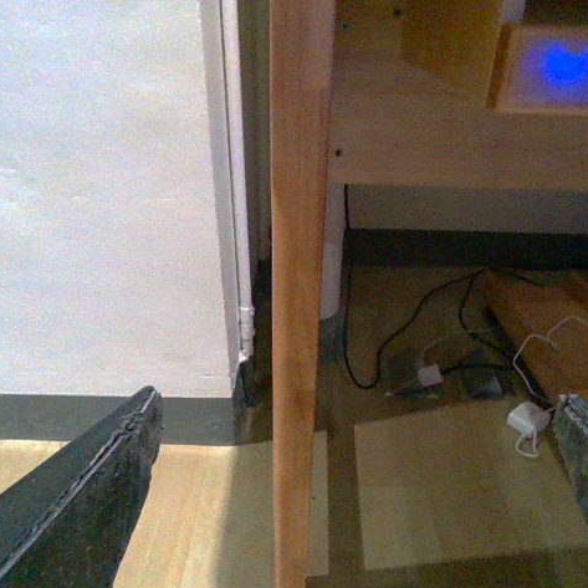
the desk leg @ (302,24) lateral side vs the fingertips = left
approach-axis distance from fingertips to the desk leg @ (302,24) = 9 inches
